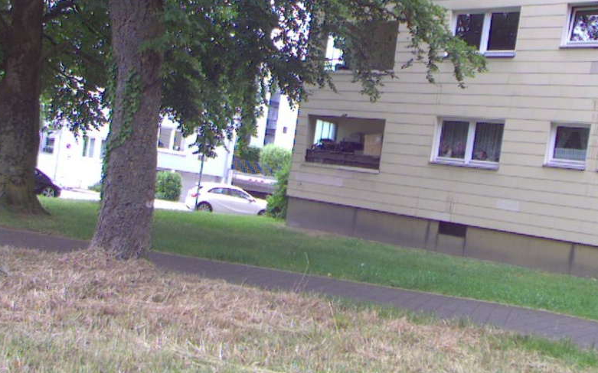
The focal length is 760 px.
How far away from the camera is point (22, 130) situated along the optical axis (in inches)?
614

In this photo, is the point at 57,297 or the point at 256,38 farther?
the point at 256,38

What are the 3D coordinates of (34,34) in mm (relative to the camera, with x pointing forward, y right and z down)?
(15875, -5524, -3043)

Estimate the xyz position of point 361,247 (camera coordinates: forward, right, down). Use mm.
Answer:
(17945, 1499, 1397)

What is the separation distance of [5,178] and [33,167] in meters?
0.62

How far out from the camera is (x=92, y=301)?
6.44m

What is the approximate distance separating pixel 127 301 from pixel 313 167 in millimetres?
15749

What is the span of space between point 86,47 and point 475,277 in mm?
10158

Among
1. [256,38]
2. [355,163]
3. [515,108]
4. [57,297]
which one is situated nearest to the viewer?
[57,297]

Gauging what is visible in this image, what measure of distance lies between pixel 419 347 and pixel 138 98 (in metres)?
3.85

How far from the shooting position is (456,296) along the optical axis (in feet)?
35.9

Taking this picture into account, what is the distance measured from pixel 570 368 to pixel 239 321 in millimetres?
2832

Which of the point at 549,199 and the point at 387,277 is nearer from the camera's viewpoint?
the point at 387,277

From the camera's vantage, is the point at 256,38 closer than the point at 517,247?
Yes

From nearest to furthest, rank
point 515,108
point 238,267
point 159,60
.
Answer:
1. point 159,60
2. point 238,267
3. point 515,108

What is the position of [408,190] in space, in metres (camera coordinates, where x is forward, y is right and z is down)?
(19.81, 2.86, 0.12)

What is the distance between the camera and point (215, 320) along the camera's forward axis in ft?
19.8

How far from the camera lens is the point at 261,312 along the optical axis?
6.57 metres

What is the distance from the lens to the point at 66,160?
4477 cm

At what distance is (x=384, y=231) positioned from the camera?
20.2 m

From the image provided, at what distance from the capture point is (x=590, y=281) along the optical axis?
597 inches

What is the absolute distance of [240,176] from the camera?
48.9m

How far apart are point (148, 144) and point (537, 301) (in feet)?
19.9
